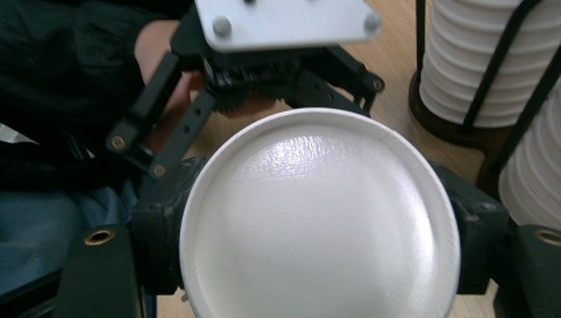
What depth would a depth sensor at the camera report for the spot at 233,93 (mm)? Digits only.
142

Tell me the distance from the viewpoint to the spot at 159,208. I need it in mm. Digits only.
70

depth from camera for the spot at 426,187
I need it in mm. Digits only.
75

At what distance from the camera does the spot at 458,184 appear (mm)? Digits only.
80

